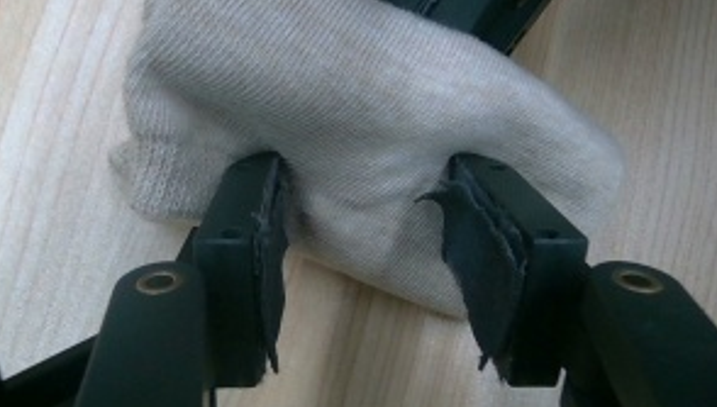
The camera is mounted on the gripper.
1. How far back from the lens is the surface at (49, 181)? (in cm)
12.3 cm.
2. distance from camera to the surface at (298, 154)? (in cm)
8.9 cm.
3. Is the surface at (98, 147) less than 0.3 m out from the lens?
Yep.
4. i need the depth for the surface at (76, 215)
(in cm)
12.1 cm.
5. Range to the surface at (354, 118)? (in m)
0.081 m.
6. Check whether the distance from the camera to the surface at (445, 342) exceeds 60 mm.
Yep.
